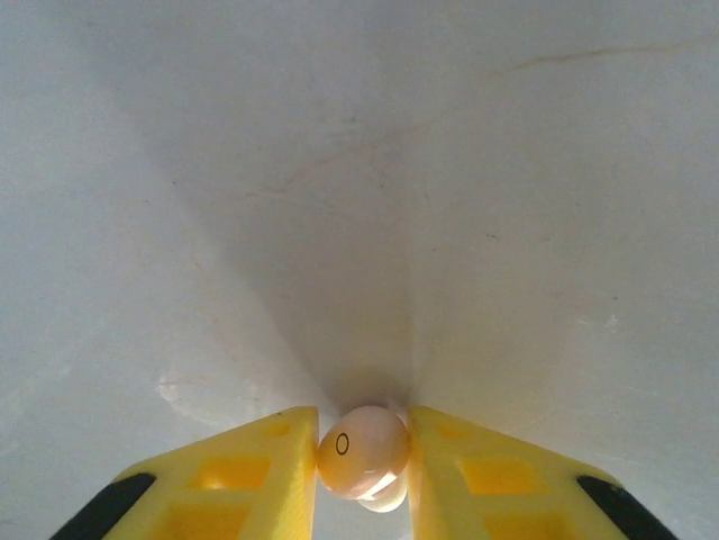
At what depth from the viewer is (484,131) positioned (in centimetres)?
6.1

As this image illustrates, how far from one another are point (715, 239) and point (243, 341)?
0.274 feet

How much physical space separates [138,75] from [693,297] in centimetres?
9.2

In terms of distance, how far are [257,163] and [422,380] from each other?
0.167ft

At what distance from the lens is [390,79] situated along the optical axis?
0.061 metres

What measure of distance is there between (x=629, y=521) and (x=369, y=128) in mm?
62

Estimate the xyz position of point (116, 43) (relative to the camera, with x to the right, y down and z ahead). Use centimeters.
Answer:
(-3.7, -3.5, 6.8)

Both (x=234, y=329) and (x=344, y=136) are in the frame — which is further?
(x=234, y=329)

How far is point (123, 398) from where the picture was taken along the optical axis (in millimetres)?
116

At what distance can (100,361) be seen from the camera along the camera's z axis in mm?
110

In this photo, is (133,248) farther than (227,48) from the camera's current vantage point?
Yes

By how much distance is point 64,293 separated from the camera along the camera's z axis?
0.100 meters

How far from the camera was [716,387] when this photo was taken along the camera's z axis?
0.072 meters

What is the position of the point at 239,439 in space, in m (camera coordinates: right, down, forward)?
(-0.020, 0.029, 0.074)

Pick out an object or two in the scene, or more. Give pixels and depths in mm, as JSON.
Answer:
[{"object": "pink earbud", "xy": [362, 451], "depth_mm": 83}]

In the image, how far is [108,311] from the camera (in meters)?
0.100

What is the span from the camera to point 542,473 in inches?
2.55

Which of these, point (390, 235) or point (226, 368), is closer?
point (390, 235)
